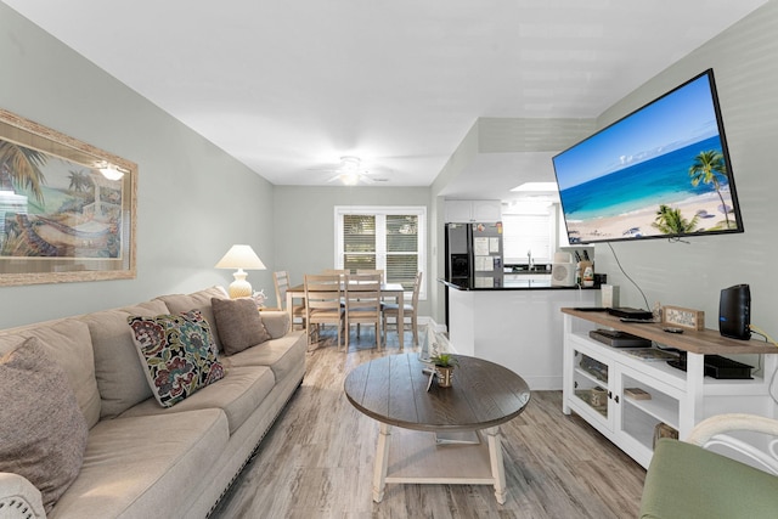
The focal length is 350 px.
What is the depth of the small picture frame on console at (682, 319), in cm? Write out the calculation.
Edges: (662, 314), (704, 321)
Actual size ~ 24.1 cm
Size in the image = sqrt((704 - 662)**2 + (321 - 314)**2) = 43 px
Depth = focal length * actual size / size in the image = 350 * 24.1 / 43 = 196.2 cm
